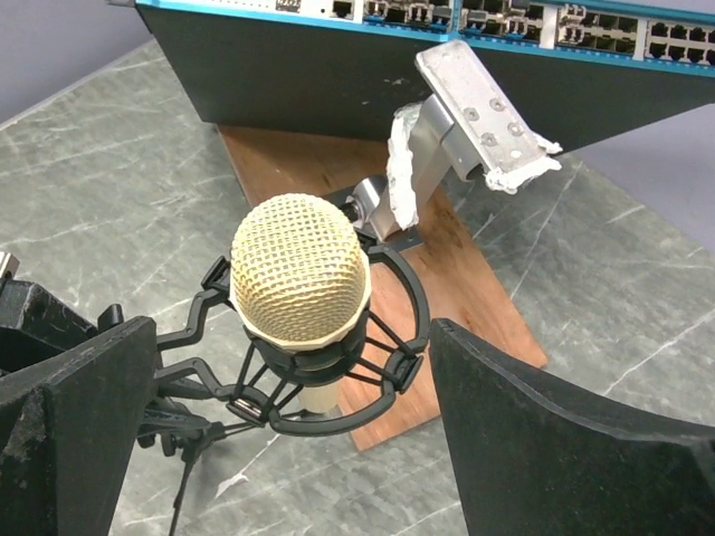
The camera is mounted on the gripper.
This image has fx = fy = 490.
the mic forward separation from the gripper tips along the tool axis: 18 millimeters
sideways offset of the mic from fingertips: right 3 millimeters
